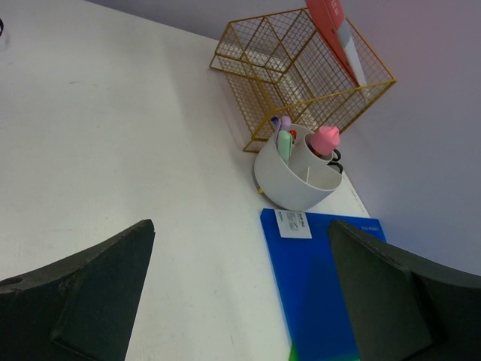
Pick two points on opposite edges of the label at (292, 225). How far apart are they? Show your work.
Actual size ~ 4.8 cm
Edges: (292, 238), (294, 212)
Apparent size = sqrt((294 - 292)**2 + (238 - 212)**2) = 26 px
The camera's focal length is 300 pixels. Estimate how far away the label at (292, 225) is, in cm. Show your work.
Distance = focal length * actual size / apparent size = 300 * 4.8 / 26 = 55.4 cm
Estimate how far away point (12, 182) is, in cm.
34.9
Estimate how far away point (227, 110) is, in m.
0.64
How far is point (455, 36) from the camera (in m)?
0.53
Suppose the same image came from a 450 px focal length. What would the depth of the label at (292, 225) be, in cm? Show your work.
Distance = focal length * actual size / apparent size = 450 * 4.8 / 26 = 83.1 cm
